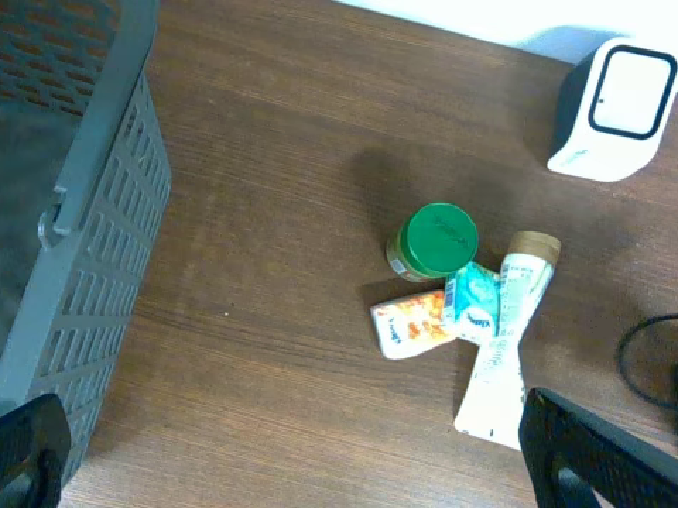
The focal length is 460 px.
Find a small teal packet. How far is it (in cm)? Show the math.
Pixel: (471, 311)
Endpoints: (467, 341), (475, 264)
Size in the image = sqrt((475 - 467)**2 + (341 - 264)**2) = 77 px
True size ~ 7.8 cm
Depth = focal length * true size / size in the image = 460 * 7.8 / 77 = 46.6 cm
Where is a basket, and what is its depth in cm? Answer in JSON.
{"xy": [9, 171], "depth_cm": 46.6}
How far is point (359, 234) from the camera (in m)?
0.503
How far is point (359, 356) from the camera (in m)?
0.481
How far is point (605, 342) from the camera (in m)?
0.495
